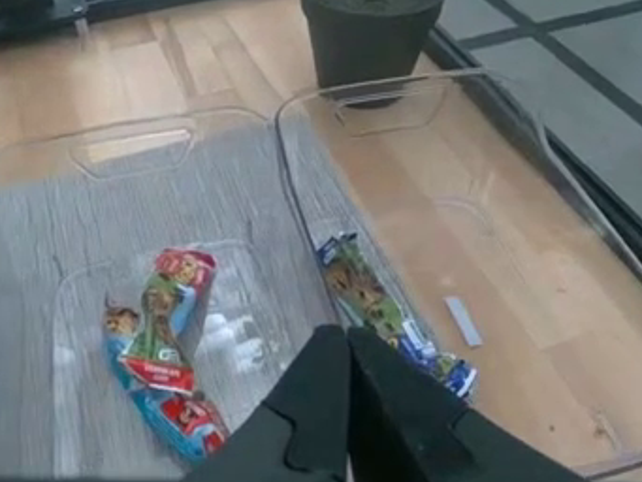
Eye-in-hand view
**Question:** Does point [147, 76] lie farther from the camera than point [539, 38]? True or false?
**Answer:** false

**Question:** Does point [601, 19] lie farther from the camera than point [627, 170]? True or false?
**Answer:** true

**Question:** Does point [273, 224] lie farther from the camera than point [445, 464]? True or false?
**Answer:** true

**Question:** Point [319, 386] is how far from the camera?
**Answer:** 7.9 cm

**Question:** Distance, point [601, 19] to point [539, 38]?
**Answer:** 29.9 cm

